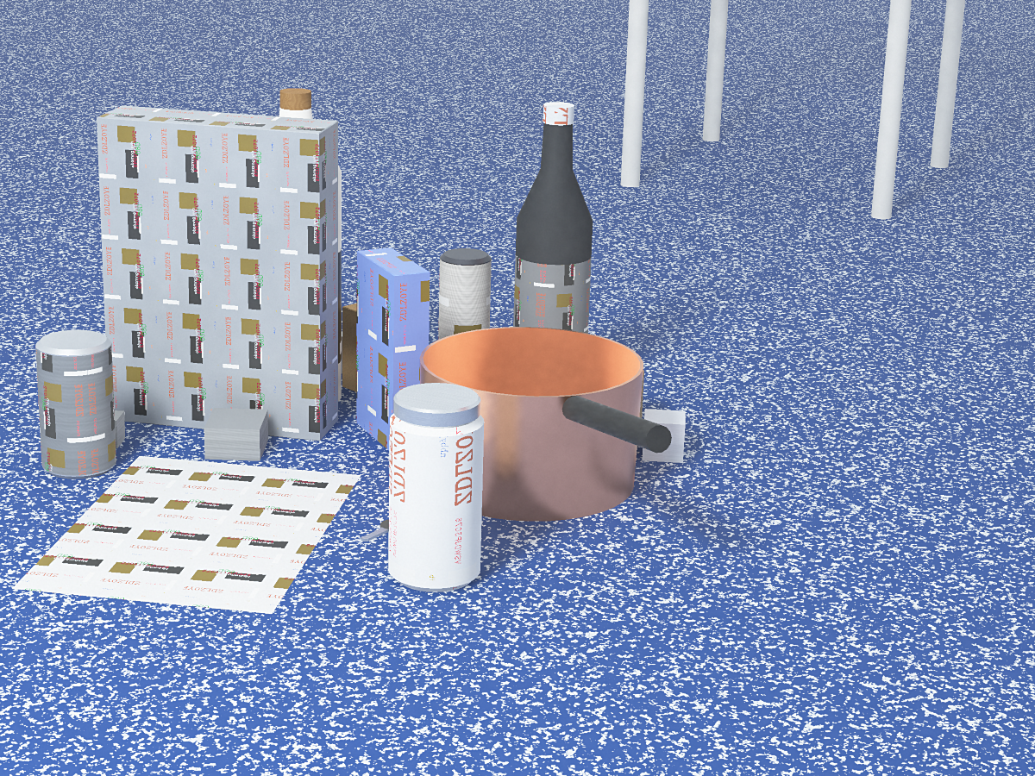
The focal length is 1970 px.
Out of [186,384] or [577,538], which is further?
[186,384]

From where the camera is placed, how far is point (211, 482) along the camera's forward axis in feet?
5.790

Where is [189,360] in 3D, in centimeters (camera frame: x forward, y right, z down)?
(187.2, -31.2, -2.6)

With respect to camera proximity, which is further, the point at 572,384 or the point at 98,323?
the point at 98,323

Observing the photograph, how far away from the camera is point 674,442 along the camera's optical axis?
184.0cm

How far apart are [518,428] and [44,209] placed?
123.0cm

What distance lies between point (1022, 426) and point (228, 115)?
2.757 ft

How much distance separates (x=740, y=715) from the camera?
1.383 metres

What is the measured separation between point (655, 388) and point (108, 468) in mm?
586

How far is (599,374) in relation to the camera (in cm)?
183.5

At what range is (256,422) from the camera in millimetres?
1826

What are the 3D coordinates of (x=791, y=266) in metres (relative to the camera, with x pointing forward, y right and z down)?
(2.518, 0.351, -0.155)

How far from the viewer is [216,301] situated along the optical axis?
184.7 centimetres

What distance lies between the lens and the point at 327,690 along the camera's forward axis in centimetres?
140.0

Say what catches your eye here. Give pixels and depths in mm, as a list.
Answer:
- bottle (554, 236): 1920 mm

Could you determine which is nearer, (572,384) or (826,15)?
(572,384)

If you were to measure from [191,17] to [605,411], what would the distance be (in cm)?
298.2

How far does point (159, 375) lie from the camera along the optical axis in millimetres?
1884
